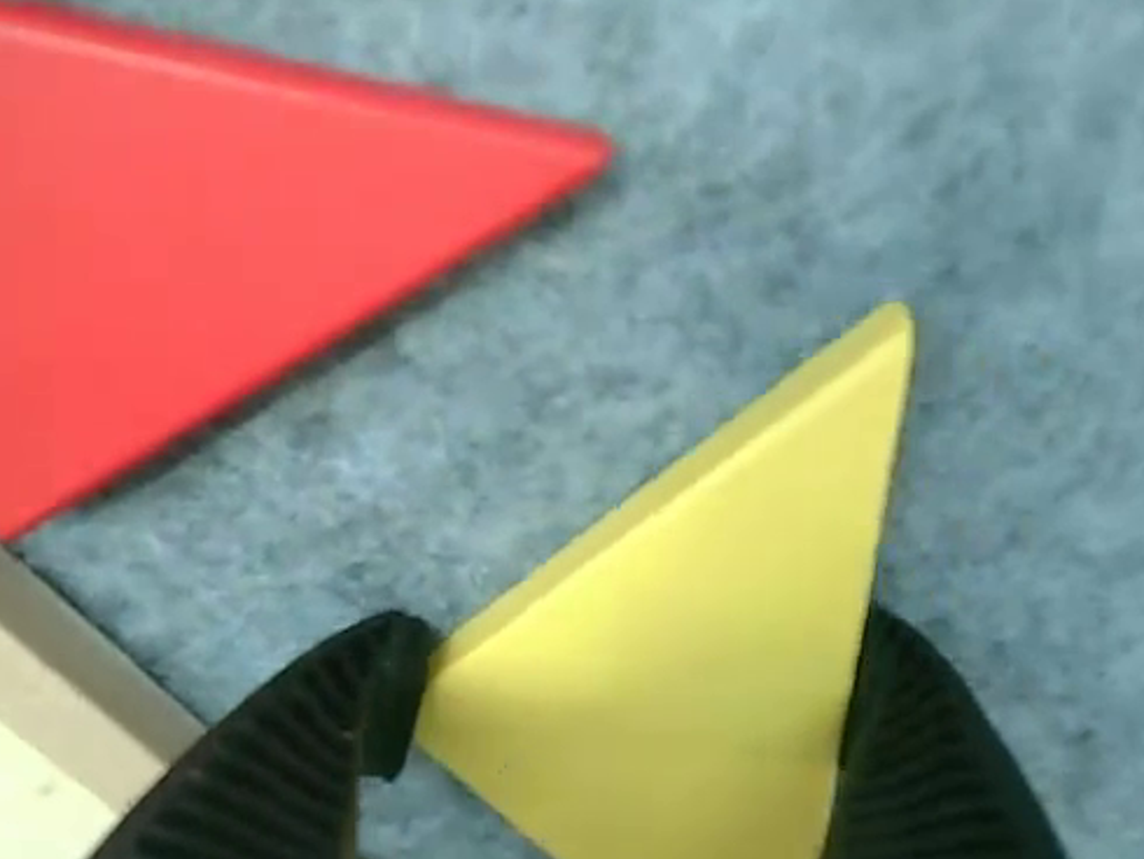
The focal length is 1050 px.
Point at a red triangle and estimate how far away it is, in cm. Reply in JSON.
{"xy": [101, 302], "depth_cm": 8.7}
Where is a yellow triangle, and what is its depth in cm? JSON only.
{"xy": [694, 619], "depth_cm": 10.2}
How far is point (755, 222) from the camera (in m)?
0.095
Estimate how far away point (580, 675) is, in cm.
10.5
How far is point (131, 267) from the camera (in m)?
0.086
